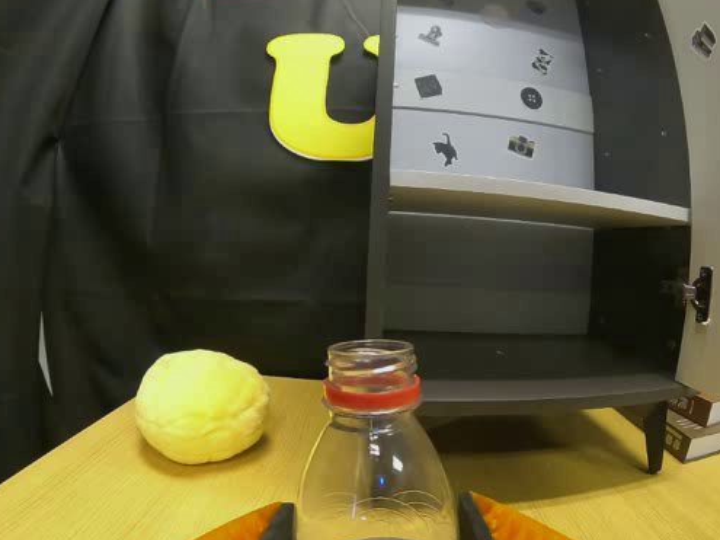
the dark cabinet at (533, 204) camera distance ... 43.0 centimetres
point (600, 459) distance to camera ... 46.5 centimetres
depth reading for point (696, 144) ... 36.9 centimetres
